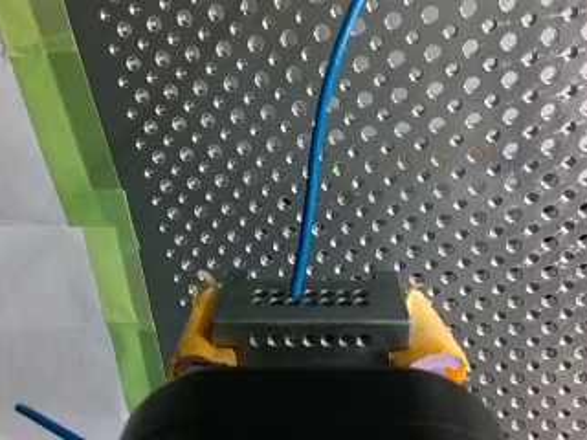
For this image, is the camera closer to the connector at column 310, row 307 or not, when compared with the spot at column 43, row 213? Yes.
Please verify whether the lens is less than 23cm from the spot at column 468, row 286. No.
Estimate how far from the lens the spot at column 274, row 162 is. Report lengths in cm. 35.3cm.
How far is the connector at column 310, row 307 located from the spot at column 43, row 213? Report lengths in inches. 13.6in.
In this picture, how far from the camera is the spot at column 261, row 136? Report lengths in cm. 34.9cm.
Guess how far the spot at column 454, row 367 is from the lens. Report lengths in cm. 11.3cm.
